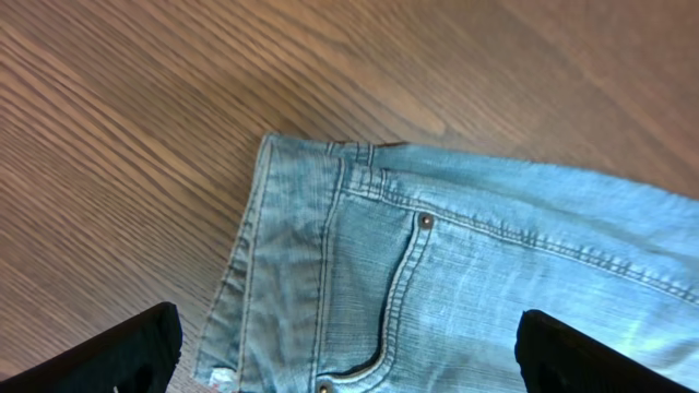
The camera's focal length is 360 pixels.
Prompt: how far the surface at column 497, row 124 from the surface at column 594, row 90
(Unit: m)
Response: My estimate is 0.075 m.

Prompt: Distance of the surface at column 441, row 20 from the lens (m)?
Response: It's 0.231 m away.

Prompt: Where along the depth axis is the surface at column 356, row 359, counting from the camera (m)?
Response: Around 0.226 m.

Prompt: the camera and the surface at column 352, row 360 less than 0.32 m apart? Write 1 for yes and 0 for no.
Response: 1

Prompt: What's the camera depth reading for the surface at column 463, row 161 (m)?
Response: The camera is 0.236 m from the surface at column 463, row 161.

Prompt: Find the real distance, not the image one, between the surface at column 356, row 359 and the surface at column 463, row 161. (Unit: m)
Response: I'd say 0.147 m.

